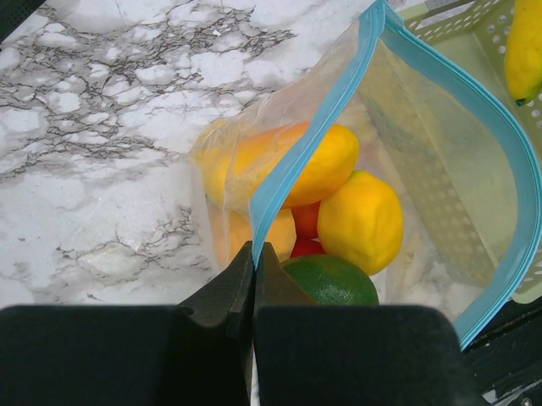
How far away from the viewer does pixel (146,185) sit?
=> 0.332 m.
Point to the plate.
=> Not in frame.
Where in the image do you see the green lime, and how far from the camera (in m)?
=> (332,281), 0.209 m
